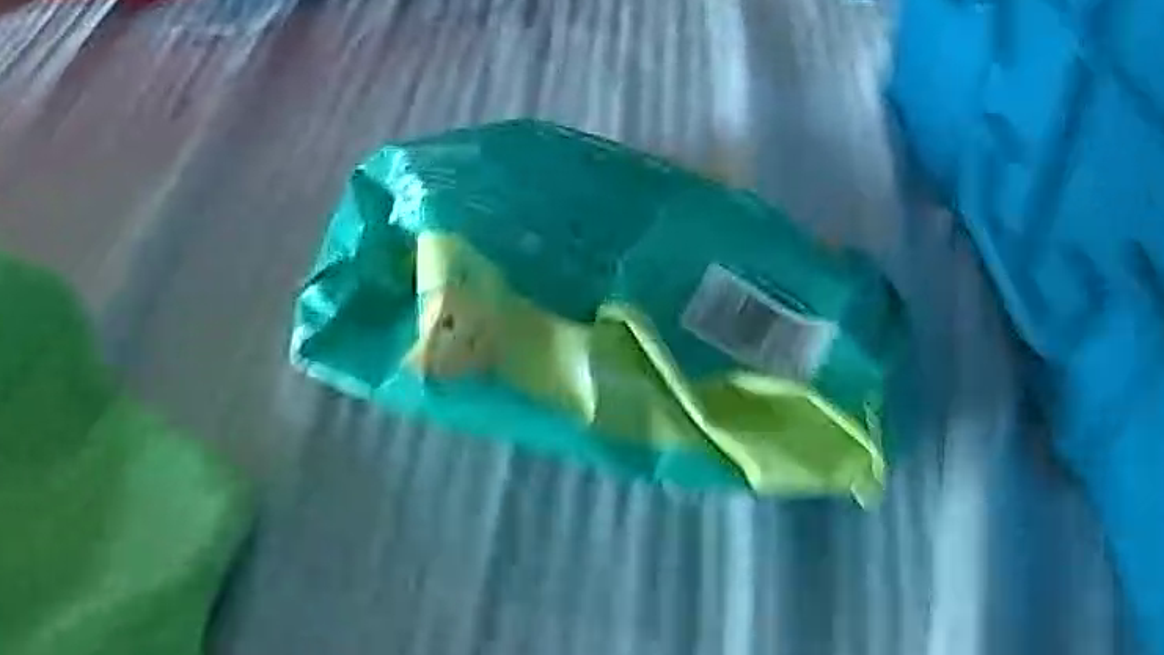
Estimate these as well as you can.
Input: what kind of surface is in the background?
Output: a greyish, streaky-looking surface, blurred by motion
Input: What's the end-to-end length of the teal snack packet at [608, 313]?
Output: 13.6cm
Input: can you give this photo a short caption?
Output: crumpled packet in a blurry close-up
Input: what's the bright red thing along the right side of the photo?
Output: it's blue, not red
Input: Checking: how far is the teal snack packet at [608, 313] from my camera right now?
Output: 20.7cm
